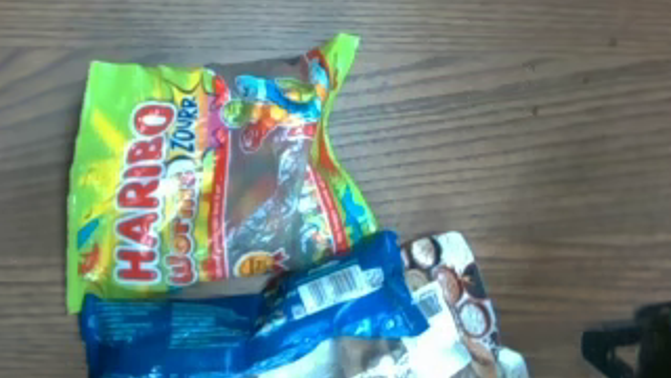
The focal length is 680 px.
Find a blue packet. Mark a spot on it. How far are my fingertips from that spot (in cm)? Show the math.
Where the fingertips would meet: pixel (261, 348), depth ~ 9.5 cm
Blue packet: pixel (170, 347), depth ~ 36.1 cm
Forward = object depth - fingertip depth = 36.1 - 9.5 = 26.6 cm
Right of the fingertips ~ -5.1 cm
Down from the fingertips ~ 9.4 cm
Straight-line distance = sqrt(forward**2 + right**2 + down**2) = sqrt(26.6**2 + (-5.1)**2 + 9.4**2) = 28.7 cm
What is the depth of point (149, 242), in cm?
37.6
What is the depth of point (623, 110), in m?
0.463
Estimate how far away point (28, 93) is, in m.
0.396
